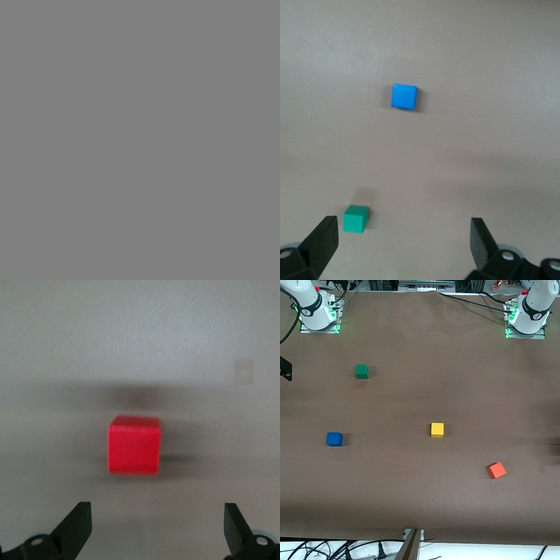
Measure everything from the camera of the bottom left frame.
> How far in front of the end effector tip, along its axis, is the red block at 135,444 (inches)? No need to be exact.
2
> which way to nudge the arm for the red block at 135,444, left or right
left
